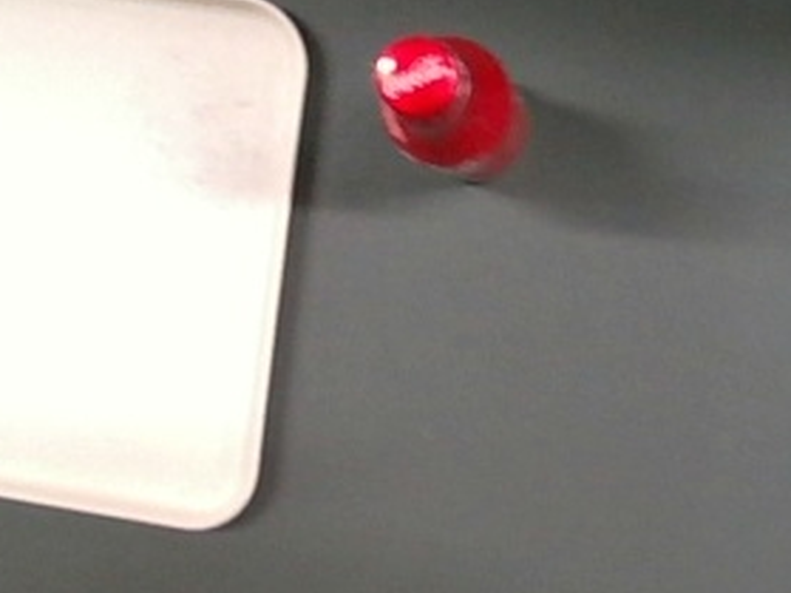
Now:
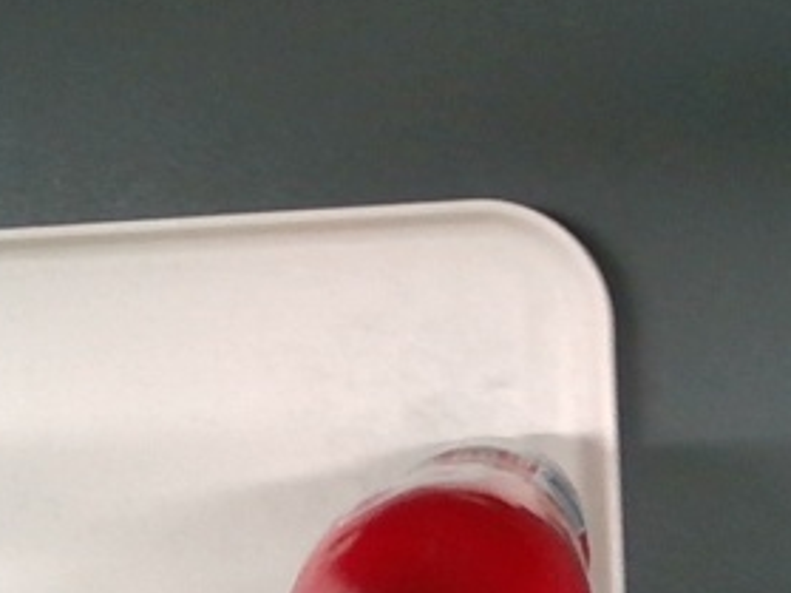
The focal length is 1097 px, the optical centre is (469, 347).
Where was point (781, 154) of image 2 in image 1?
[420, 4]
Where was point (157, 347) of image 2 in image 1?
[57, 48]
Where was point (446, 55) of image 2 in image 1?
out of view
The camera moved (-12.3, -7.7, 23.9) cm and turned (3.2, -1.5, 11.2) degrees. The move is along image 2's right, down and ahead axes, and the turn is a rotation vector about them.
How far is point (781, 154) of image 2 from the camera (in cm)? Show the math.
Same point in image 1: (420, 4)
Lens distortion: small
Corrected for the turn = (420, 4) rotated by (-3.2, 1.5, -11.2) degrees = (390, 83)
Disparity in x = 390 - 781 = -391 px
Pixels from centre = 390 - 469 = -79 px
Depth = (focal length * move right - pixels from centre * move ahead) / disparity = (1097 * (-12.3) - (-79) * 23.9) / (-391) = (-13493.1 - (-1888.1)) / (-391) = -11605 / (-391) = 29.7 cm
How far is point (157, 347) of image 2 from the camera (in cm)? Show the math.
Same point in image 1: (57, 48)
Lens distortion: small
Corrected for the turn = (57, 48) rotated by (-3.2, 1.5, -11.2) degrees = (51, 196)
Disparity in y = 196 - 347 = -151 px
Pixels from centre = 196 - 347 = -151 px
Depth = (focal length * move down - pixels from centre * move ahead) / disparity = (1097 * (-7.7) - (-151) * 23.9) / (-151) = (-8446.9 - (-3608.9)) / (-151) = -4838 / (-151) = 32.0 cm
